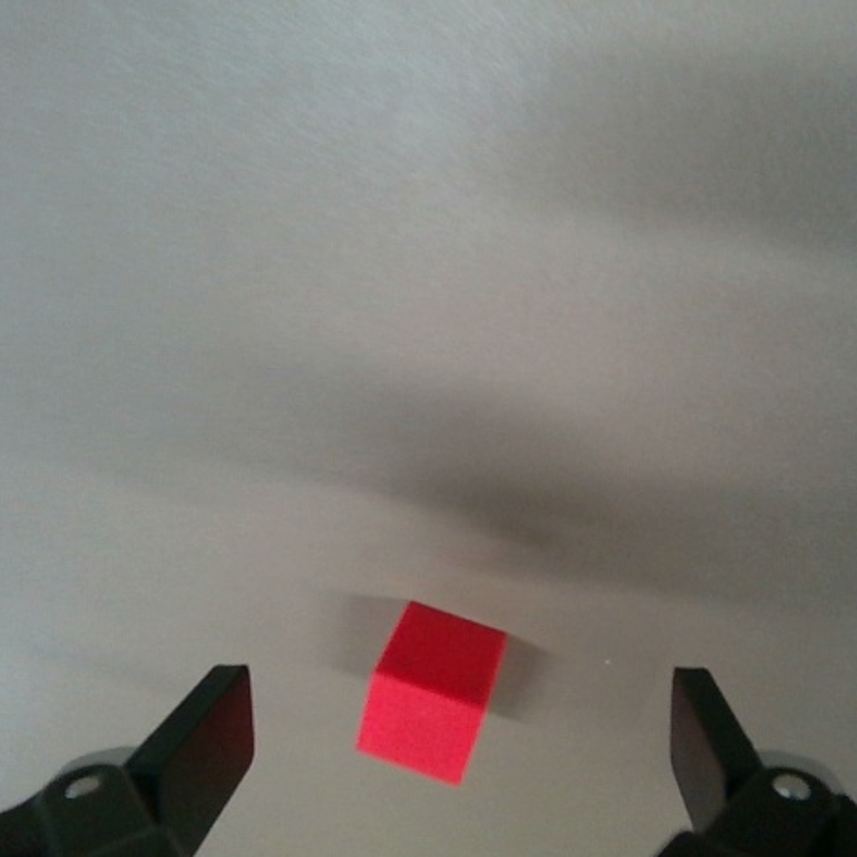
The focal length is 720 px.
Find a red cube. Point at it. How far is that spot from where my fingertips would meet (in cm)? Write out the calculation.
Where the fingertips would meet: at (463, 713), depth ≈ 16.4 cm
Red cube: at (434, 675), depth ≈ 20.7 cm
Ahead = object depth - fingertip depth = 20.7 - 16.4 = 4.3 cm
Right of the fingertips ≈ -1.1 cm
Down from the fingertips ≈ 0.5 cm
Straight-line distance = √(ahead² + right² + down²) = √(4.3² + (-1.1)² + 0.5²) = 4.5 cm
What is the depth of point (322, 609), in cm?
23.5
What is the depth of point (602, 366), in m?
0.184
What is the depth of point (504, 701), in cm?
23.4
